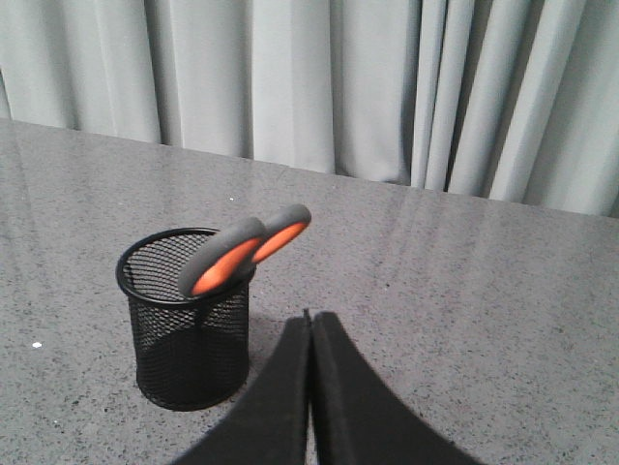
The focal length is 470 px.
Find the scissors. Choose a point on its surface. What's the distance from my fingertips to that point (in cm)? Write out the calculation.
Where the fingertips would meet: at (316, 351), depth ≈ 11.7 cm
Scissors: at (228, 256), depth ≈ 23.8 cm
Ahead = object depth − fingertip depth = 23.8 − 11.7 = 12.1 cm
Right of the fingertips ≈ -4.3 cm
Down from the fingertips ≈ -1.5 cm
Distance = √(ahead² + right² + down²) = √(12.1² + (-4.3)² + (-1.5)²) = 12.9 cm
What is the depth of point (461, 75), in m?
0.623
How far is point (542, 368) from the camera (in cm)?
38.8
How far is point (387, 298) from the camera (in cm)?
45.5
